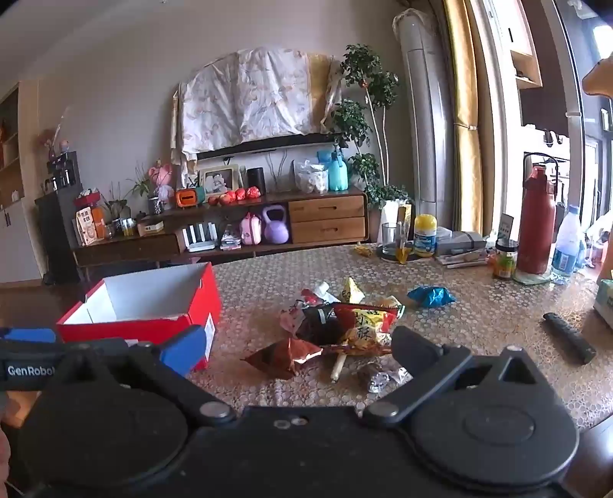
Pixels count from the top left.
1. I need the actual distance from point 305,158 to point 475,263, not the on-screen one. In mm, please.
Roughly 1685mm in a straight line.
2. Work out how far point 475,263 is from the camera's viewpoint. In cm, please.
I'd say 64.8cm.
